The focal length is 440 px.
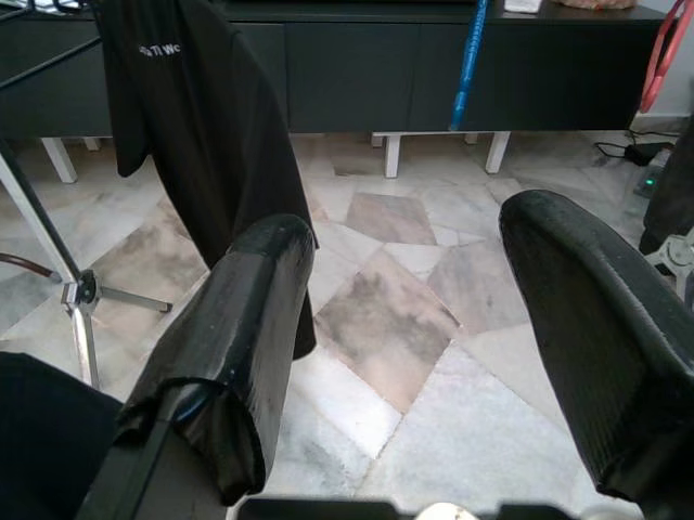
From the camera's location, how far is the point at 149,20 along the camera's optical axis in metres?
0.47

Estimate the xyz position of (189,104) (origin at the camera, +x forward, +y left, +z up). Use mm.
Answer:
(510, 187, 179)

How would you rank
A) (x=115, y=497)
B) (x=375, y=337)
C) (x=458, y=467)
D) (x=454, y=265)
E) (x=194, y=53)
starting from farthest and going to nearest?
1. (x=454, y=265)
2. (x=375, y=337)
3. (x=458, y=467)
4. (x=194, y=53)
5. (x=115, y=497)

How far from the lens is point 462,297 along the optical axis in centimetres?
114.6

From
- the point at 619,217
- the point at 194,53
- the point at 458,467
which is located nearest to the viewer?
the point at 194,53

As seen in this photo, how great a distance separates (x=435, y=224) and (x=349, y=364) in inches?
23.17

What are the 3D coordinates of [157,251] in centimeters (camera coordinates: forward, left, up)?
(124.2, 54.3, 1.4)

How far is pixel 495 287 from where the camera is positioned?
3.860 feet

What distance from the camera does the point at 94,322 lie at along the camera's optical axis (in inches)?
41.17

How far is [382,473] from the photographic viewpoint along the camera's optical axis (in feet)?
2.65

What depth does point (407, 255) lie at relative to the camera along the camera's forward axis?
1.27 m

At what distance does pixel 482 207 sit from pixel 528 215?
56.43 inches

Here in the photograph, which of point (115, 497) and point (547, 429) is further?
point (547, 429)

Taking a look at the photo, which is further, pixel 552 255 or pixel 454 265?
pixel 454 265

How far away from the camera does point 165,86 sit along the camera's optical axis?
1.684 feet

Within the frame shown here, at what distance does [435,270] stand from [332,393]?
47.7 cm

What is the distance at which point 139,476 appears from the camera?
0.07m

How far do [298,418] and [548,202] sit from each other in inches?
34.41

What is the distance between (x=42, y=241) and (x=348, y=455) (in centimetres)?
64.8

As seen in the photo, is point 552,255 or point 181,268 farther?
point 181,268

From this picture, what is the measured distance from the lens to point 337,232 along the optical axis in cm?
133.8

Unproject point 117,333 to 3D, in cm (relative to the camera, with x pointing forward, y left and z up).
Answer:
(102.6, 54.4, -18.0)

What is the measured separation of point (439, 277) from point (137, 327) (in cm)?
77.8
